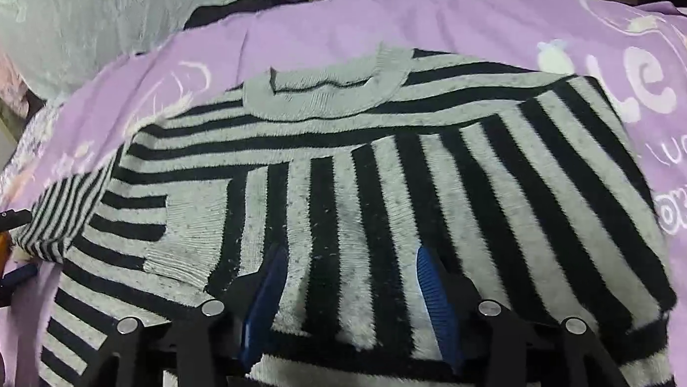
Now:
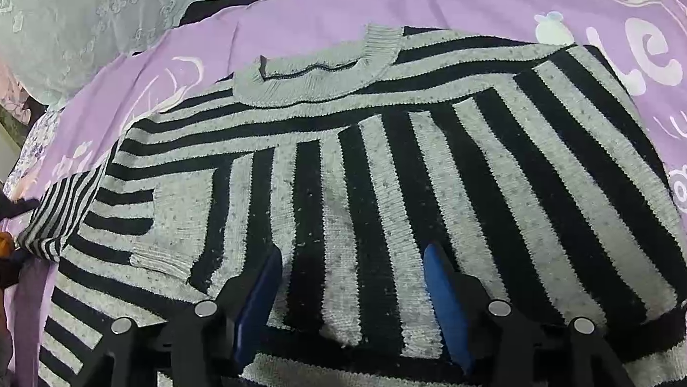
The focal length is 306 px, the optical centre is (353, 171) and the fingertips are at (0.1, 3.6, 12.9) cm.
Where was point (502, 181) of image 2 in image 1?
[505, 202]
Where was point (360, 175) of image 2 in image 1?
[373, 192]
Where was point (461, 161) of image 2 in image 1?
[468, 183]
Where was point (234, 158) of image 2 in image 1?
[248, 170]
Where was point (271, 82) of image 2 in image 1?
[282, 95]
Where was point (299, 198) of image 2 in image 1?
[315, 213]
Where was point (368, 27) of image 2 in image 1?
[379, 46]
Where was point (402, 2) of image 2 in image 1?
[412, 23]
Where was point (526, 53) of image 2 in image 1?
[529, 80]
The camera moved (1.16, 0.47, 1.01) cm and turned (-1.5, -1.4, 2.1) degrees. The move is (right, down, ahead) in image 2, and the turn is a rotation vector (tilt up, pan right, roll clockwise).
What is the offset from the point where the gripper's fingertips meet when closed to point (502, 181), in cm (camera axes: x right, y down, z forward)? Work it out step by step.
In image 1: (505, 202)
Lens distortion: too large to triangulate
Estimated depth ≈ 12.5 cm
Right of the camera ≈ 6.7 cm
Down from the camera ≈ 0.4 cm
From the fingertips = (right, down, depth) - fingertips = (6.7, 0.4, 12.5) - (0.1, 3.6, 12.9) = (6.6, -3.2, -0.4) cm
Between the fingers? no
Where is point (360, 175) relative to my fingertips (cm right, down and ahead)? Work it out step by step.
In image 1: (373, 192)
Lens distortion: small
Corrected for the turn = (373, 192) rotated by (1.5, 1.4, -2.1) degrees = (381, 183)
Disparity in x = 381 - 360 = 21 px
Pixels from centre = 381 - 353 = 28 px
Depth = (focal length × move right - pixels from centre × move ahead) / disparity = (306 × 1.16 - 28 × 1.01) / 21 = (354.96 - 28.28) / 21 = 326.68 / 21 = 15.6 cm
Right of the camera = (x - centre x) × depth / focal length = (360 - 353) × 15.6 / 306 = 0.4 cm
Down from the camera = (y - centre y) × depth / focal length = (175 - 171) × 15.6 / 306 = 0.2 cm
From the fingertips = (right, down, depth) - fingertips = (0.4, 0.2, 15.6) - (0.1, 3.6, 12.9) = (0.3, -3.4, 2.7) cm
Between the fingers? no
